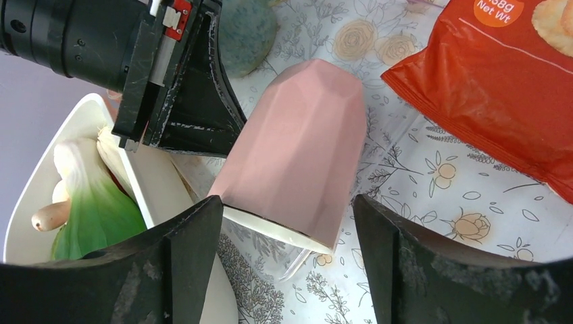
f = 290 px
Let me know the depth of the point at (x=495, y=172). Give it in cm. about 18.3 centimetres
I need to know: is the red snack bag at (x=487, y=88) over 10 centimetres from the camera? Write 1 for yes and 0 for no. 1
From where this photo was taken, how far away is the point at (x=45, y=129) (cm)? about 40.6 centimetres
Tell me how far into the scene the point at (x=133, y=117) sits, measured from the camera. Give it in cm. about 16.8 centimetres
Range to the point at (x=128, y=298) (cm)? about 6.5 centimetres
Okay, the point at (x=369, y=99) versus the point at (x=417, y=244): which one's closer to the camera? the point at (x=417, y=244)
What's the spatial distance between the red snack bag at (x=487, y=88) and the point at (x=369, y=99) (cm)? about 8.5 centimetres
